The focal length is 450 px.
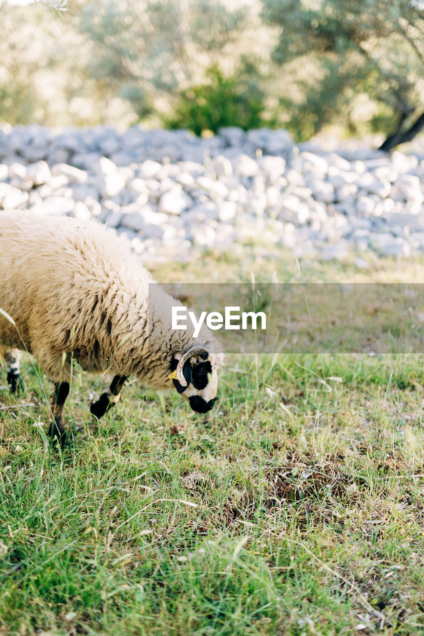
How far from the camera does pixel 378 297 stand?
16.9 ft

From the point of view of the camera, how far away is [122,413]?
3.28 m

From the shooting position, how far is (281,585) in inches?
83.8

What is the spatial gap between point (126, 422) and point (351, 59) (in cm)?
1019

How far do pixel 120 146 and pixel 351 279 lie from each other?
576 cm

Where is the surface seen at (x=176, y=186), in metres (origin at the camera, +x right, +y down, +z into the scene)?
(-0.61, -2.23, 7.58)

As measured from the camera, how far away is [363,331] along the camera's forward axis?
4578 mm

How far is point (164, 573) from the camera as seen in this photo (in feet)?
7.16

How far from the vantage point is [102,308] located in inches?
113

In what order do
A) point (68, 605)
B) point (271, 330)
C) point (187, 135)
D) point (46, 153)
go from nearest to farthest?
point (68, 605)
point (271, 330)
point (46, 153)
point (187, 135)

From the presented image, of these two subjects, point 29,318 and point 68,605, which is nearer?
point 68,605

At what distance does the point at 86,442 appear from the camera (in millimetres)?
2949

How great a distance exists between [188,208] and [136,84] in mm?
8063

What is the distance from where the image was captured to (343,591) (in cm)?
213

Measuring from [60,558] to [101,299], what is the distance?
1477 millimetres

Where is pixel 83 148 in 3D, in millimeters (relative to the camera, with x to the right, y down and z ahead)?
(-2458, -3253, 8570)

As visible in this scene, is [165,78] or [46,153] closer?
[46,153]

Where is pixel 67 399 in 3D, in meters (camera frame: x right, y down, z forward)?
(-1.13, 0.63, 3.49)

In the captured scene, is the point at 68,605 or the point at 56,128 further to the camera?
the point at 56,128

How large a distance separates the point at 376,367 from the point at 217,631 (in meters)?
2.54

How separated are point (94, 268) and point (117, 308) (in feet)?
1.03

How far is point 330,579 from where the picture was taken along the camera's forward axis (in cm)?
222

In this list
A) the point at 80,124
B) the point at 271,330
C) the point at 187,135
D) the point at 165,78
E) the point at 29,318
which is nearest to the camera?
the point at 29,318
